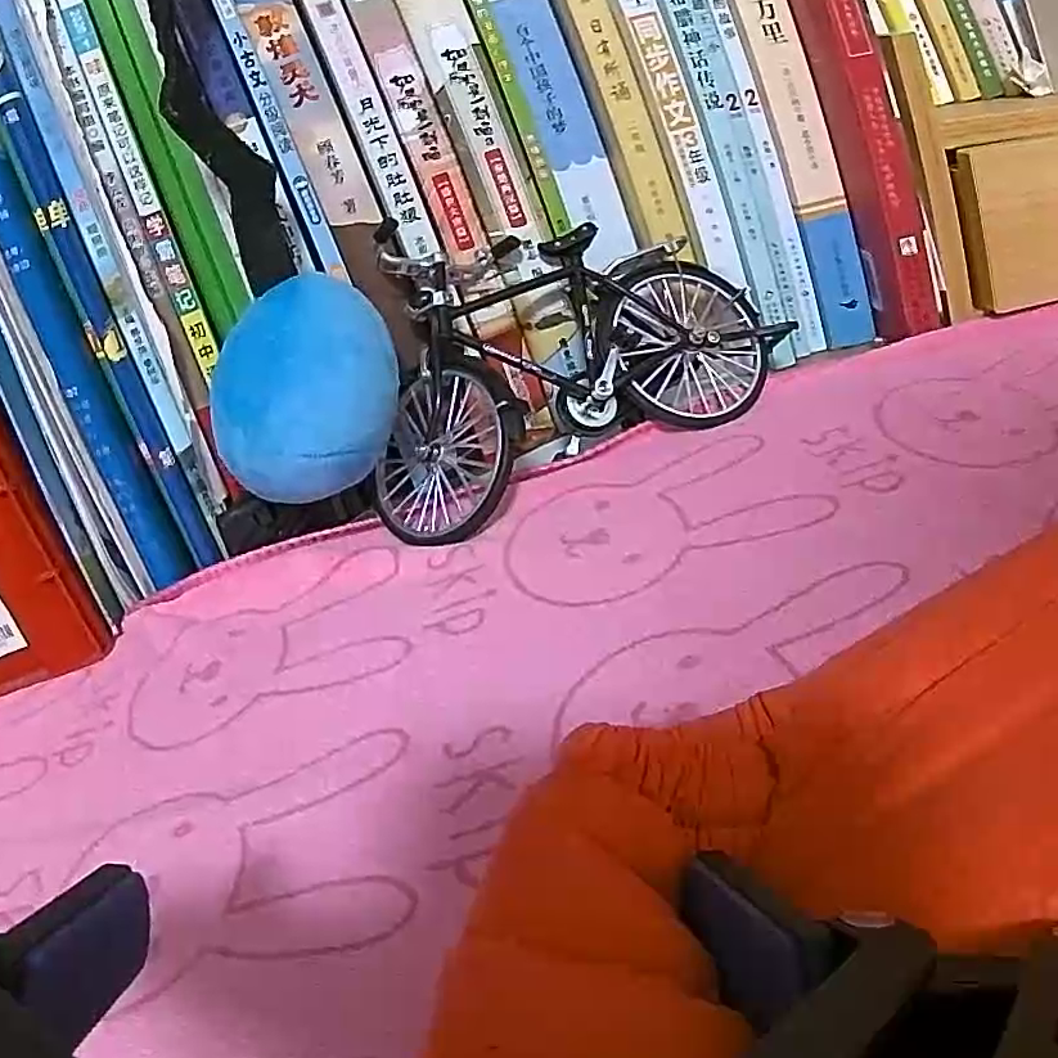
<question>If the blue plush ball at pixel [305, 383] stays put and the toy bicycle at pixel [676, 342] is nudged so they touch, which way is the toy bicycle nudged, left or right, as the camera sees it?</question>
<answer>left</answer>
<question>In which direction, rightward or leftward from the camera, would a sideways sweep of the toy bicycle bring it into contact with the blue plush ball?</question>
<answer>leftward</answer>
